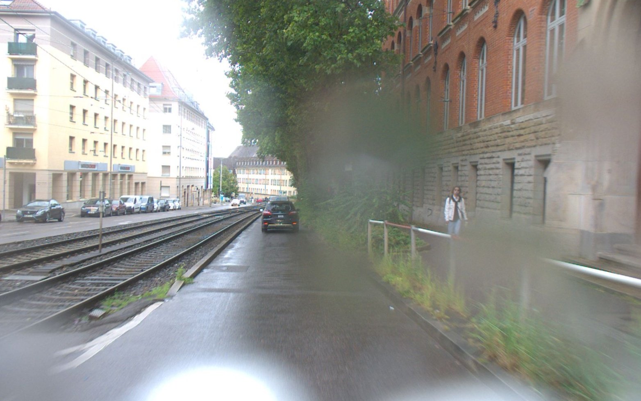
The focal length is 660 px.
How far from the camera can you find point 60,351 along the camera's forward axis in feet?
21.5

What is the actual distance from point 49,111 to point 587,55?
50.8 m

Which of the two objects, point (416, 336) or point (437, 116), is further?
point (437, 116)

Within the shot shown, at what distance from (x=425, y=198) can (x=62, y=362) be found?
27611 mm

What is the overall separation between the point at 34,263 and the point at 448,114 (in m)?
19.7

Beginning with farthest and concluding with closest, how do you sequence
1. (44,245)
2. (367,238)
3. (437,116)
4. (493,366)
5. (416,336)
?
(437,116) > (44,245) > (367,238) > (416,336) > (493,366)

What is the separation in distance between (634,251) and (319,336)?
6.71 m

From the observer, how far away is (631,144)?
1209cm

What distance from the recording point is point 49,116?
54963 mm

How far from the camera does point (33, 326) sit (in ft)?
29.0

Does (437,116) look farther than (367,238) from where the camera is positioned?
Yes

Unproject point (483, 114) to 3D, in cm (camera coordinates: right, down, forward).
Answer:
(599, -303, 2454)

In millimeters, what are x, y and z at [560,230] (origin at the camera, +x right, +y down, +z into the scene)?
(4654, 547, 12984)

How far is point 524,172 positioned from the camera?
18993 millimetres

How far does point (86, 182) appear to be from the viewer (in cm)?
6626

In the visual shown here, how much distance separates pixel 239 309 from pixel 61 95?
177 ft

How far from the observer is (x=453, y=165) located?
27.6 metres

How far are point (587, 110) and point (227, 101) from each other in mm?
42030

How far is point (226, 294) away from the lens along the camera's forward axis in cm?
1060

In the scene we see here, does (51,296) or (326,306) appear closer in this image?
(326,306)

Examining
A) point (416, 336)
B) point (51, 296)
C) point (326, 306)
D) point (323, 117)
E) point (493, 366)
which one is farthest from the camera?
point (323, 117)

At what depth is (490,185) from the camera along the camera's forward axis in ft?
73.0

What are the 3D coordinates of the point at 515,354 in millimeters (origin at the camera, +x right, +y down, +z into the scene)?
(1678, 1264, 5745)
